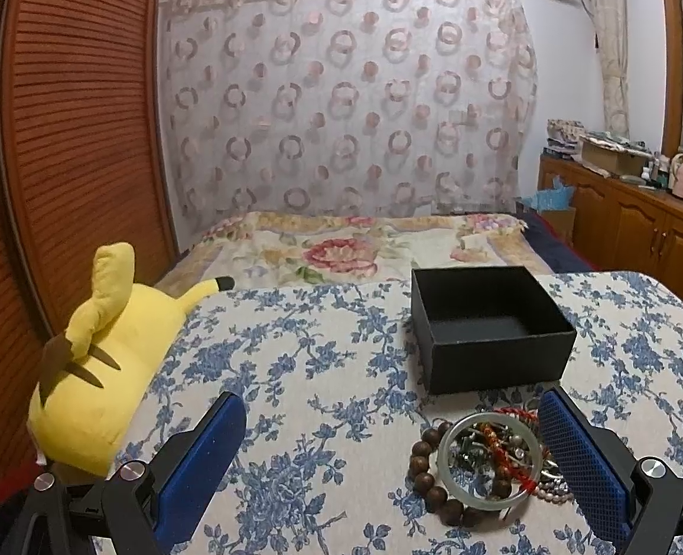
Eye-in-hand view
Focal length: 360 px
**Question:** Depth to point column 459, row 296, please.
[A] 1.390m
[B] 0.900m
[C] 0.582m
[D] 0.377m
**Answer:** [D] 0.377m

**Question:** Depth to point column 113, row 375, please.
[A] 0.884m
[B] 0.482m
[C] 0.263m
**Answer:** [B] 0.482m

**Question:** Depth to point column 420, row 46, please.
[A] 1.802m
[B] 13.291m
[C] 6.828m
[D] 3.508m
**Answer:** [A] 1.802m

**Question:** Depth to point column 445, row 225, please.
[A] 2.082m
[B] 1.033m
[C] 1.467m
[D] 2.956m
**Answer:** [C] 1.467m

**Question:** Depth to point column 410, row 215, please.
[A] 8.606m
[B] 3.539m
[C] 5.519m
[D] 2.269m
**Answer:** [D] 2.269m

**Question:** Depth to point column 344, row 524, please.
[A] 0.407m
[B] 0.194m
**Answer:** [B] 0.194m

